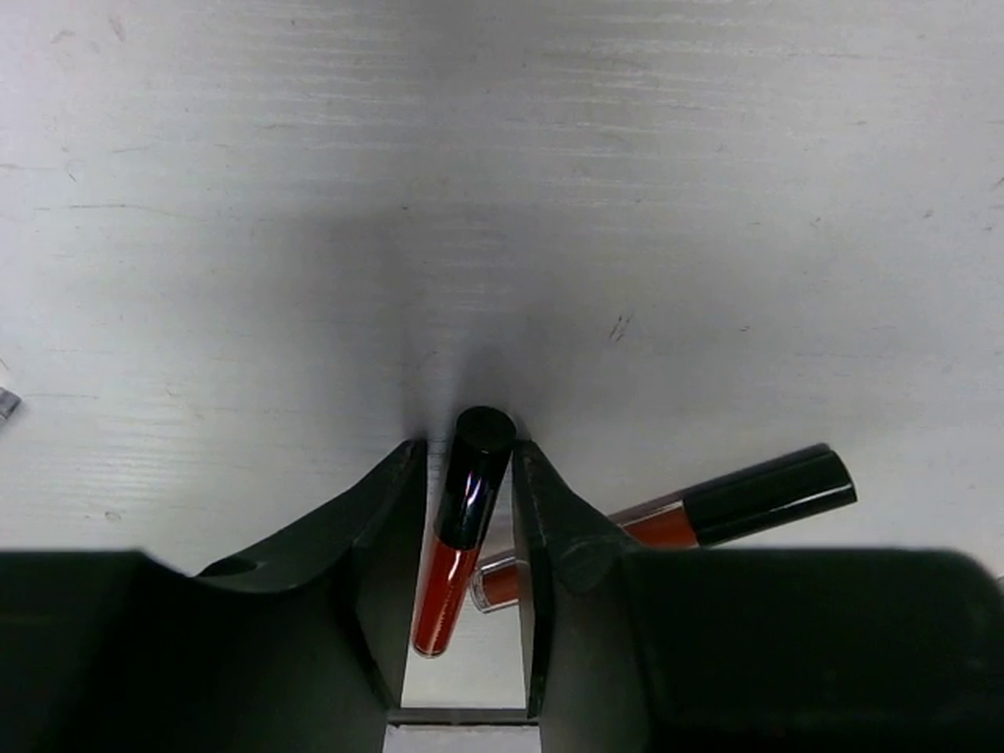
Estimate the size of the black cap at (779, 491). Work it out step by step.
Actual size ≈ 3.8 cm
Edges: (691, 521), (845, 470)
Size in pixels = √((845 − 691)² + (521 − 470)²) = 162 px
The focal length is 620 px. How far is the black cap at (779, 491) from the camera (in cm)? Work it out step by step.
Depth = focal length × actual size / size in pixels = 620 × 3.8 / 162 = 14.5 cm
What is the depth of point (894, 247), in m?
0.115
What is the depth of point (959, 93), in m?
0.097
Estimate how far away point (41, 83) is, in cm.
9.4
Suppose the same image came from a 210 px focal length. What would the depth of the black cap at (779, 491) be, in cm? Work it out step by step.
Depth = focal length × actual size / size in pixels = 210 × 3.8 / 162 = 4.9 cm
